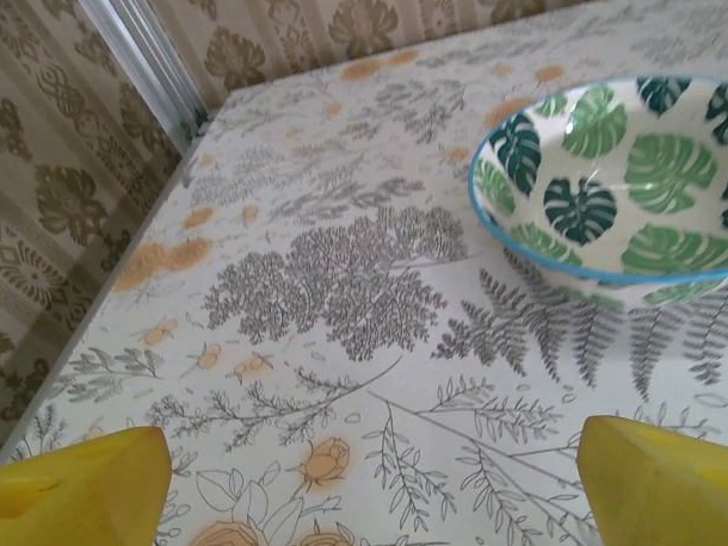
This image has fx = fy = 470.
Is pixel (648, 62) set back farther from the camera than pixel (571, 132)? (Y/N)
Y
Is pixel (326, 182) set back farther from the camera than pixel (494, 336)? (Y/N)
Y
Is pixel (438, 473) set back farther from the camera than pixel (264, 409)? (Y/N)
N
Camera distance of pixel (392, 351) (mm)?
Close to 216 millimeters.
